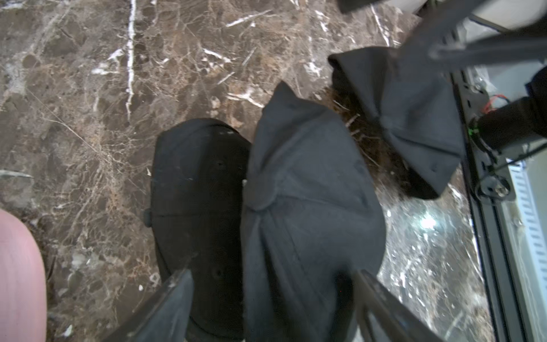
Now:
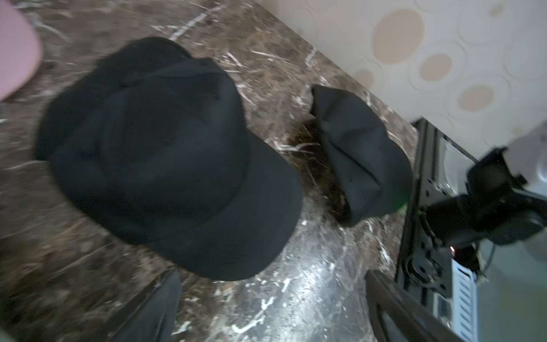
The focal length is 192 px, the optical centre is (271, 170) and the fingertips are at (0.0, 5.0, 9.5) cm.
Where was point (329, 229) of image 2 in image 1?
[409, 203]
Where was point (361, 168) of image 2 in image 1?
[439, 151]
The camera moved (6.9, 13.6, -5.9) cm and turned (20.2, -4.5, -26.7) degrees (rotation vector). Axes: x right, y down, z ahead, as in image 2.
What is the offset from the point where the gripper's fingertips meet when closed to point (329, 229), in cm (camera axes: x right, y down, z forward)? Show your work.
In image 1: (409, 203)
Lens distortion: small
Without the rotation = (409, 203) rotated by (-20.2, 4.5, 26.7) degrees = (410, 369)
Disparity in y = 369 − 229 = 140 px
Pixels from centre = 369 − 170 = 199 px
Depth = (focal length × move down − pixels from centre × move ahead) / disparity = (192 × 13.6 − 199 × (-5.9)) / 140 = (2611.2 − (-1174.1)) / 140 = 3785.3 / 140 = 27.0 cm
Right of the camera ≈ 8.2 cm
Down from the camera ≈ 7.8 cm
Offset = (right, down, depth) − fingertips = (8.2, 7.8, 27.0) − (0.0, 5.0, 9.5) = (8.2, 2.8, 17.5) cm
Between the fingers? no
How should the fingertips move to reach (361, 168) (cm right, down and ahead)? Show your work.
In image 1: (439, 151)
Lens distortion: small
Without the rotation = (439, 151) rotated by (-20.2, 4.5, 26.7) degrees = (460, 318)
Disparity in y = 318 − 168 = 150 px
Pixels from centre = 318 − 170 = 148 px
Depth = (focal length × move down − pixels from centre × move ahead) / disparity = (192 × 13.6 − 148 × (-5.9)) / 150 = (2611.2 − (-873.2)) / 150 = 3484.4 / 150 = 23.2 cm
Right of the camera = (x − centre x) × depth / focal length = (361 − 271) × 23.2 / 192 = 10.9 cm
Down from the camera = (y − centre y) × depth / focal length = (168 − 170) × 23.2 / 192 = -0.2 cm
Offset = (right, down, depth) − fingertips = (10.9, -0.2, 23.2) − (0.0, 5.0, 9.5) = (10.9, -5.2, 13.7) cm
Between the fingers? no
